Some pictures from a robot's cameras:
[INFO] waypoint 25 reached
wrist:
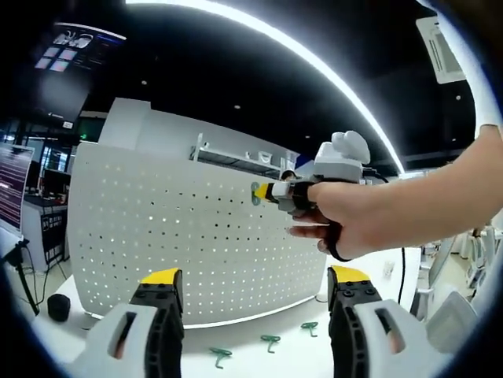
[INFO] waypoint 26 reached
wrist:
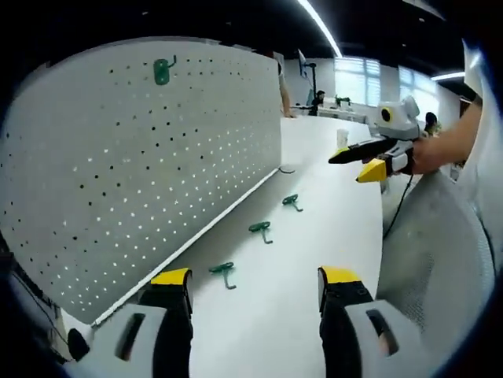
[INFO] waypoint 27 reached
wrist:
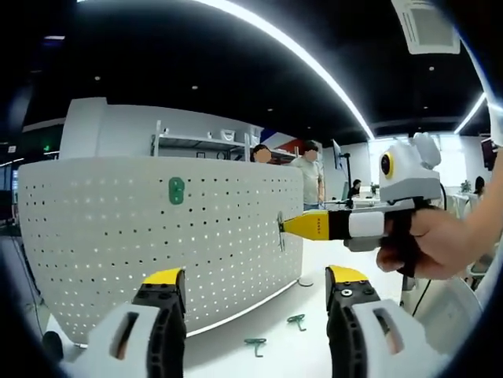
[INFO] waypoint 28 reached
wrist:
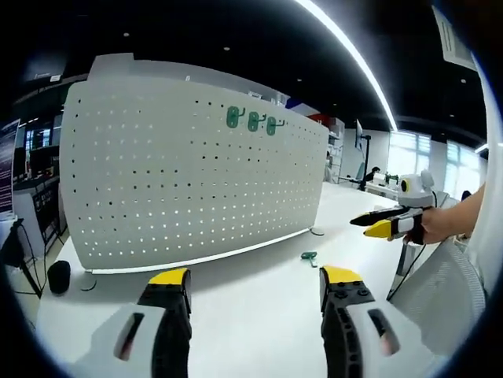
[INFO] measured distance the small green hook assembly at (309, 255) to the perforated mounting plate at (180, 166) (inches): 14.4
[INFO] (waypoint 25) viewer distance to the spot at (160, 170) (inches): 10.4
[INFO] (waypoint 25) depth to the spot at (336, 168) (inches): 7.4
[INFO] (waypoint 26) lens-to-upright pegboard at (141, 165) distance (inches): 7.7
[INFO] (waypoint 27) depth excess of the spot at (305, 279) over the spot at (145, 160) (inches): 10.7
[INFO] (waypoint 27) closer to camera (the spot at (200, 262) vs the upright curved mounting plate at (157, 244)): upright curved mounting plate at (157, 244)
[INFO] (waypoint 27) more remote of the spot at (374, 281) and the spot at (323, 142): spot at (323, 142)
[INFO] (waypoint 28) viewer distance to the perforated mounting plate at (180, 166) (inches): 10.8
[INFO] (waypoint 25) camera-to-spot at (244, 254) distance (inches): 13.7
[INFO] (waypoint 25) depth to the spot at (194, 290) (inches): 11.2
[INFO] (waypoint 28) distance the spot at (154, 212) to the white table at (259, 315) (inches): 10.1
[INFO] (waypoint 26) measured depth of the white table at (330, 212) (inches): 14.1
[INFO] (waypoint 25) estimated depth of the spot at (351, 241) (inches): 5.7
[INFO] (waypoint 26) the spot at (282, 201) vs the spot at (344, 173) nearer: spot at (282, 201)
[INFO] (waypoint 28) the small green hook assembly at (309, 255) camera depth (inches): 15.5
